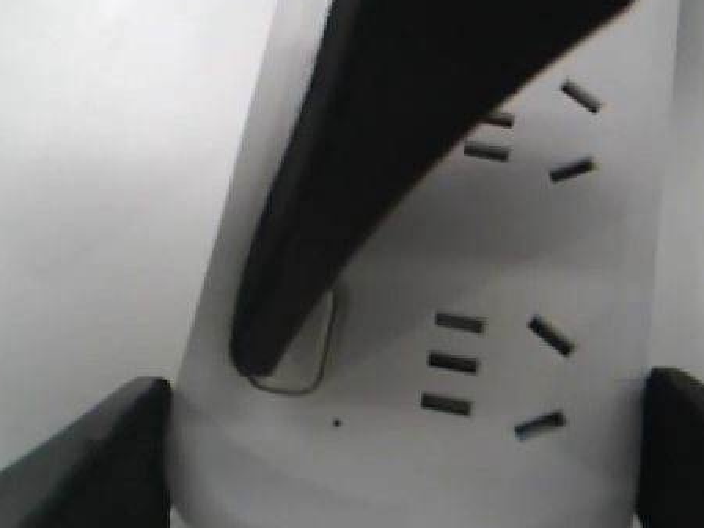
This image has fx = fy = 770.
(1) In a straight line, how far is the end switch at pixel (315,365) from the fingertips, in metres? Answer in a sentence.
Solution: The distance separating the end switch at pixel (315,365) from the fingertips is 0.022 m.
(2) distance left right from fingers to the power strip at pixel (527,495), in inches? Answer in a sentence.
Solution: The sideways correction needed to align the end effector with the power strip at pixel (527,495) is 0.6 in to the right.
